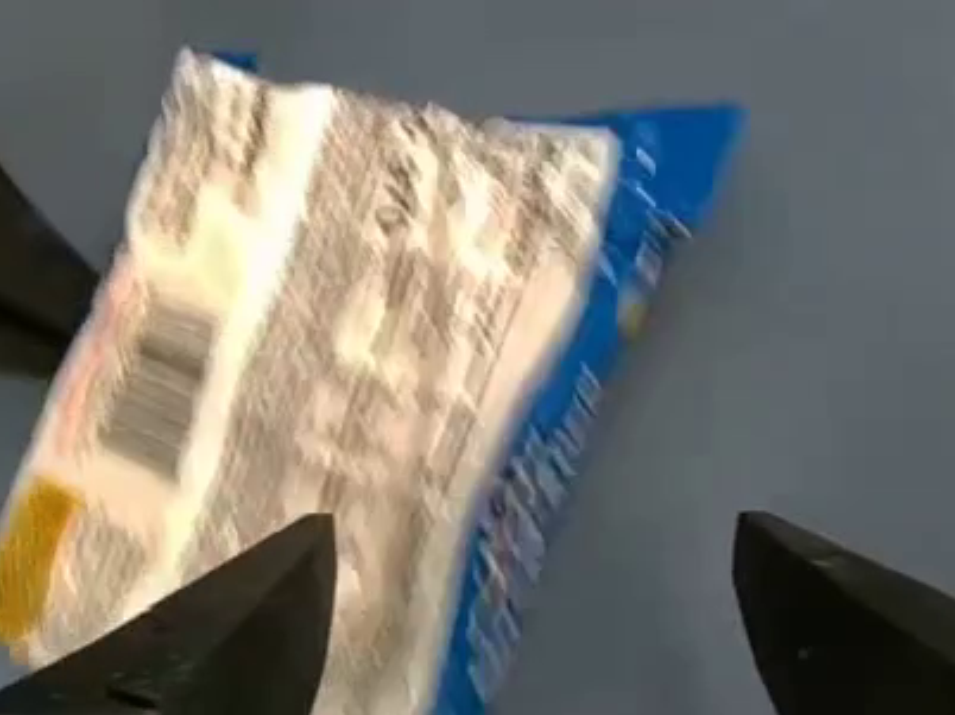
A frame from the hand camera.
- In the gripper's own coordinates, how far up or down is the packet at <381, 281> from its approach axis (m)?
- Shift 0.034m up to line up.
- Horizontal alignment with the packet at <381, 281> requires moving which way, left or right?
- Confirmed: left.
- How far is the packet at <381, 281> from me, looking through this camera (m)?
- Looks like 0.122m.
